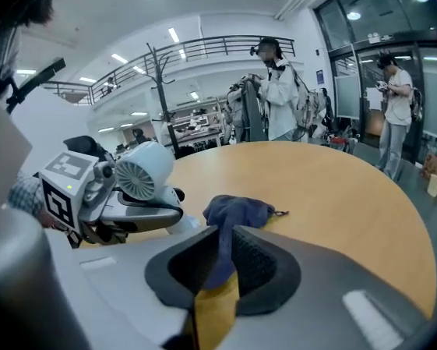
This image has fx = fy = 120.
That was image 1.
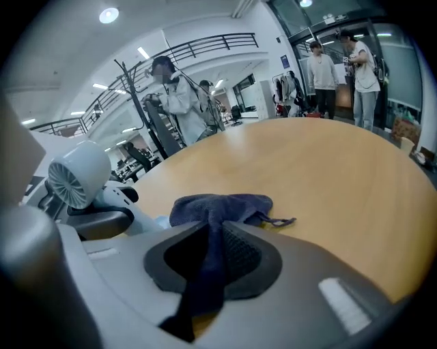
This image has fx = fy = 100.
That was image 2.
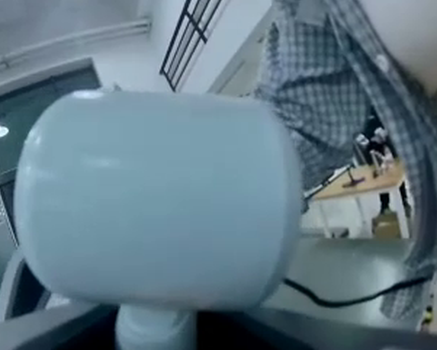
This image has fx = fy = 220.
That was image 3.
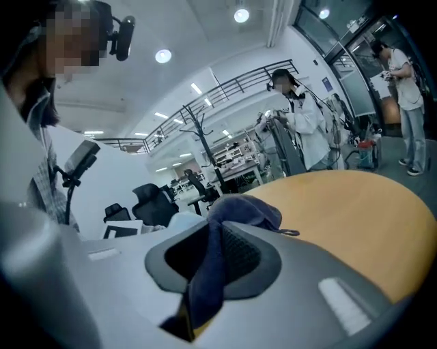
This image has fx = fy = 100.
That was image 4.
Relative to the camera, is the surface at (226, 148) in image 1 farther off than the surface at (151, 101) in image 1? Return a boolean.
false
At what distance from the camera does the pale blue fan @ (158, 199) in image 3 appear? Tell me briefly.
I'd estimate 4.1 cm.
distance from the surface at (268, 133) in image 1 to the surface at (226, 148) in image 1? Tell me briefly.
Best guess: 42.3 cm.
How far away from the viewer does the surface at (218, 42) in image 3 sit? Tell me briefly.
The camera is 256.6 cm from the surface at (218, 42) in image 3.
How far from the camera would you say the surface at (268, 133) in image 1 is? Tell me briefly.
86.9 cm, roughly.
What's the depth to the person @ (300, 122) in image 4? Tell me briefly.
63.6 cm.
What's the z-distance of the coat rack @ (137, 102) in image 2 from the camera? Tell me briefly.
Around 61.9 cm.
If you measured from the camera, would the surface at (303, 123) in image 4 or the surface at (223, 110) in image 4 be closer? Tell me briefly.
That's the surface at (303, 123) in image 4.
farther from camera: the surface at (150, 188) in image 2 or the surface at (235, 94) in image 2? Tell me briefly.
My answer is the surface at (235, 94) in image 2.
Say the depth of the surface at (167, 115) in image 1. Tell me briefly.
Depth: 86.6 cm.
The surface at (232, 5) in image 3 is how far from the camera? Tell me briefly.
Roughly 215.0 cm from the viewpoint.
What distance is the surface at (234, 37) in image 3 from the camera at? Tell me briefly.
Estimated at 233.8 cm.
